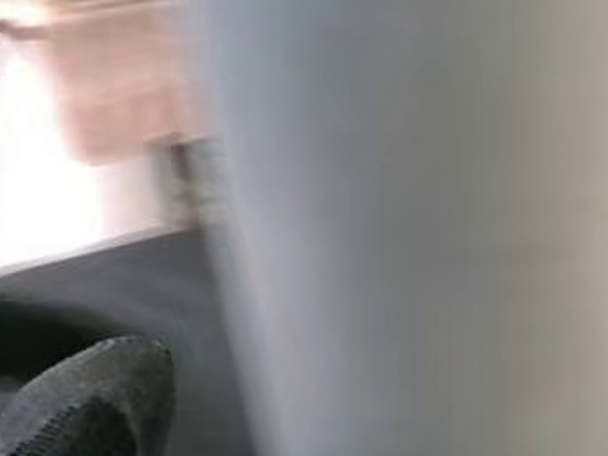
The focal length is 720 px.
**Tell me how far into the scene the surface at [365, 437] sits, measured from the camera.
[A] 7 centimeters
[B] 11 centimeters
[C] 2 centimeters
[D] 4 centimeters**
[A] 7 centimeters

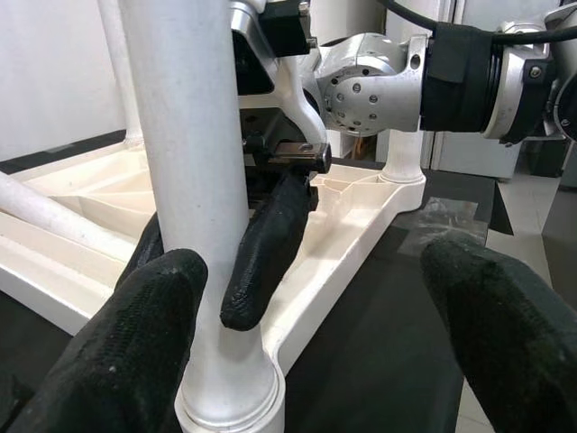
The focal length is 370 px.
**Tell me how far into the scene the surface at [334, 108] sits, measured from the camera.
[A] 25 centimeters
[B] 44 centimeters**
[A] 25 centimeters

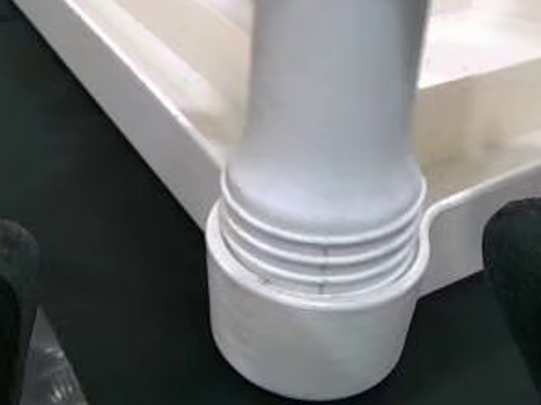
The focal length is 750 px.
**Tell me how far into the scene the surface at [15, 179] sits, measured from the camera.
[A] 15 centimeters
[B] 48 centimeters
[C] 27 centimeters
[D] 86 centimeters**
[C] 27 centimeters

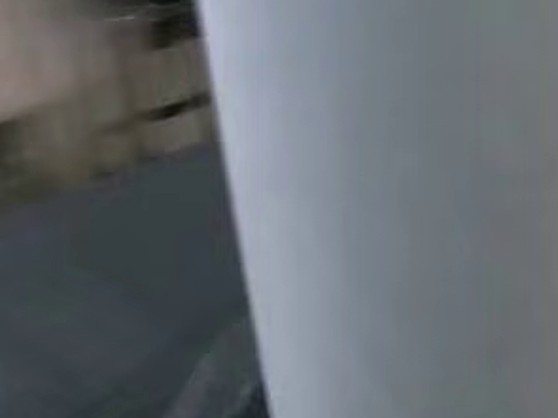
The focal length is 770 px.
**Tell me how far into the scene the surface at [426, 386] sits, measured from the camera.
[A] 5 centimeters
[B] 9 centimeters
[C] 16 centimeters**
[A] 5 centimeters

